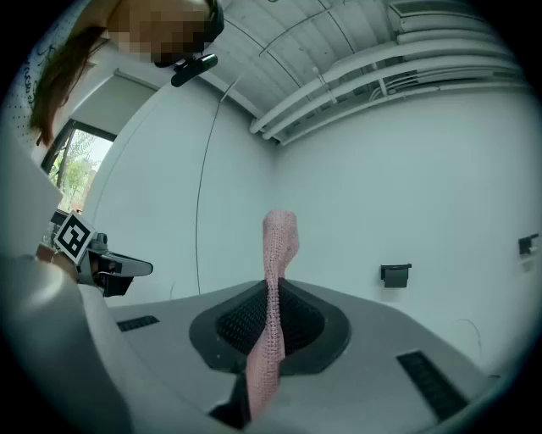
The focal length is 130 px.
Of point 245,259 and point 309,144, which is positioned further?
point 309,144

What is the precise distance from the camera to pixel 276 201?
1.482m

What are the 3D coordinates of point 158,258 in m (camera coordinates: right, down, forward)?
(-0.721, 0.265, 0.647)

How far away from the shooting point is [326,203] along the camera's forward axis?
1044mm

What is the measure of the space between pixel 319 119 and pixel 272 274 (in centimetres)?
189.5

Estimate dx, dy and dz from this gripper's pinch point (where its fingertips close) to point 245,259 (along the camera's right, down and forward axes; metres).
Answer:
(-0.234, 0.345, 1.035)

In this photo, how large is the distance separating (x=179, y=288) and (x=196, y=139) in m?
1.186

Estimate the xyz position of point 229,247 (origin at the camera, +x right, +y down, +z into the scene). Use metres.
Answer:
(-0.357, 0.264, 1.045)

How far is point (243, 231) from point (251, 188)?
46.1 centimetres

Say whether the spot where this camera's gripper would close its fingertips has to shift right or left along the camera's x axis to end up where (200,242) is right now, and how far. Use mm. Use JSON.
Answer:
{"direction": "left", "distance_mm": 522}

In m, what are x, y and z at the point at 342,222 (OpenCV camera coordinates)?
(0.546, 0.043, 0.907)

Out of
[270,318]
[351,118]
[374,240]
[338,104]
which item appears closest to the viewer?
[270,318]

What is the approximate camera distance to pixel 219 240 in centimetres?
99.6

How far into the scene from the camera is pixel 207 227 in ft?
3.082

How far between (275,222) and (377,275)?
3.044ft

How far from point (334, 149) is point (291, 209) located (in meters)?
0.741

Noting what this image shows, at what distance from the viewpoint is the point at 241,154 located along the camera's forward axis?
1.285 metres

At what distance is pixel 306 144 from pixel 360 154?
2.199ft

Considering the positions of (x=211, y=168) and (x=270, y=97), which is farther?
(x=270, y=97)

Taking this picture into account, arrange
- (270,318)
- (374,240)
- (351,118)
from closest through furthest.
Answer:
1. (270,318)
2. (374,240)
3. (351,118)

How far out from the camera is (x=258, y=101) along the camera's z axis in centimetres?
126.6

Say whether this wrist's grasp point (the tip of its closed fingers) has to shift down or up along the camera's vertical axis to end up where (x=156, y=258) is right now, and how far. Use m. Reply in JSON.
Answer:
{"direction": "down", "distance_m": 0.210}

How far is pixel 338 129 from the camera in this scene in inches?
43.81

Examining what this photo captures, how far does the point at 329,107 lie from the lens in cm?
126.9

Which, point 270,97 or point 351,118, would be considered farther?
point 270,97

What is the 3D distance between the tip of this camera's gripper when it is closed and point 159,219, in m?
0.935

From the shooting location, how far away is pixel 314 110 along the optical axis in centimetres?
136.4
